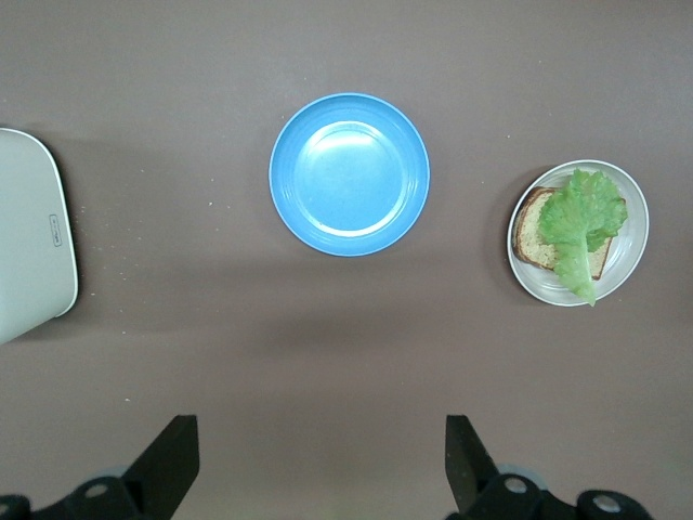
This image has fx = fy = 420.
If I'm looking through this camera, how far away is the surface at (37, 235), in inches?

18.0 in.

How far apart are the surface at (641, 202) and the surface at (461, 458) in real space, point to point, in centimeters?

59.0 cm.

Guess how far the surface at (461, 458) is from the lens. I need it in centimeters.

12.4 cm.

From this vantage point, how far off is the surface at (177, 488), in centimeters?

13.3 cm.

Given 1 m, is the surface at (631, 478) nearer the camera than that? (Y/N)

Y.

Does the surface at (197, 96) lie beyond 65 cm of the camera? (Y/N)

N.

